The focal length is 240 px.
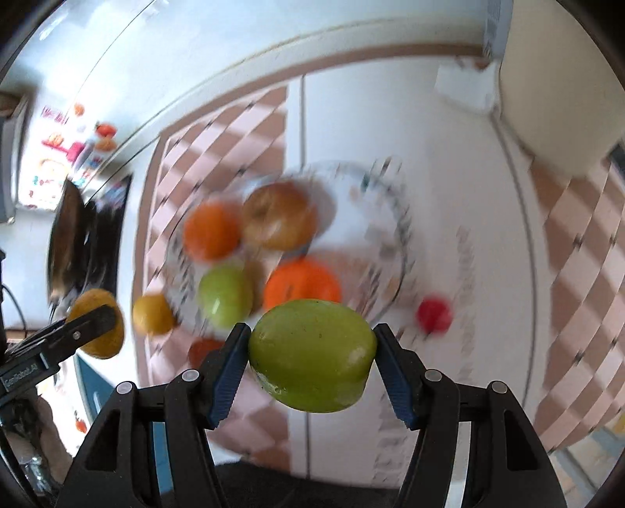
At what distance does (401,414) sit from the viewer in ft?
0.214

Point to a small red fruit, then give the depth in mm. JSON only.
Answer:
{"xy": [433, 314], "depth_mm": 163}

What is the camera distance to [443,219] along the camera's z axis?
0.617ft

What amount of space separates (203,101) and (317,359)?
0.449m

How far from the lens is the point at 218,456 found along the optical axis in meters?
0.245

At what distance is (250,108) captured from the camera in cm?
29.0

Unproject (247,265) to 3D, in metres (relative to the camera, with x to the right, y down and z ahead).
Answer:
(-0.065, 0.000, 0.245)

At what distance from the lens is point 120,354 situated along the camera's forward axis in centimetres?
35.5

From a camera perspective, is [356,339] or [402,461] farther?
[402,461]

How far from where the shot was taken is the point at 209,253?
8.61 inches

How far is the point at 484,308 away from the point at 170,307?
0.347m

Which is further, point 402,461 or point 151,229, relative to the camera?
point 151,229

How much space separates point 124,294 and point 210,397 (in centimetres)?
43.7

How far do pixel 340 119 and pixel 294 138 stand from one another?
5.8 centimetres

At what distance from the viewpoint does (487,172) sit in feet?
0.569

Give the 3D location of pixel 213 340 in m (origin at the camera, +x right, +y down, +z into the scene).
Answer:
(-0.099, 0.076, 0.223)

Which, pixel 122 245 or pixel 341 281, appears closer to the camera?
pixel 341 281

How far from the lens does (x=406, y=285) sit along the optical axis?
0.637 ft
